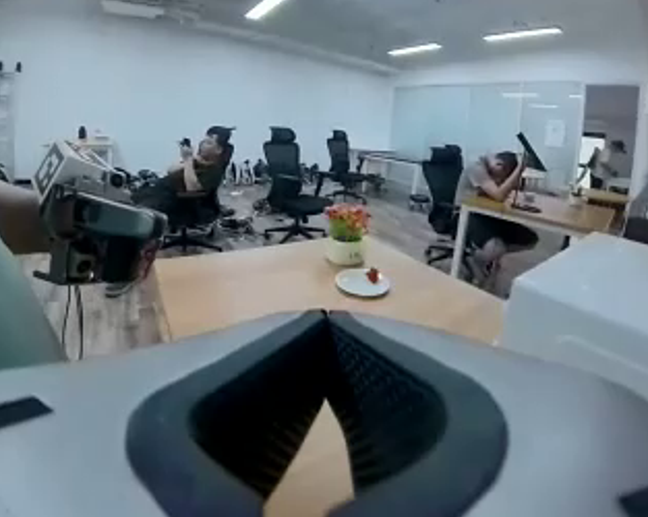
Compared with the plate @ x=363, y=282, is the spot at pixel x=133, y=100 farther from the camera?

yes

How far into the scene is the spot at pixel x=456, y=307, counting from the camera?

825 millimeters

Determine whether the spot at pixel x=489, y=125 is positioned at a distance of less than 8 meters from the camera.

yes

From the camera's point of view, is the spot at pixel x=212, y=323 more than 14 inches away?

yes

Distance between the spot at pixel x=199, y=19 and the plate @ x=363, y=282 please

5167 millimeters

